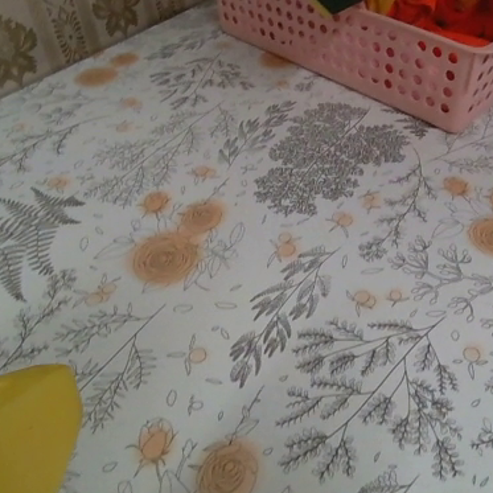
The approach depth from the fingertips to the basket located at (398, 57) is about 36.8 cm.
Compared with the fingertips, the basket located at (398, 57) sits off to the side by 5.9 cm right.
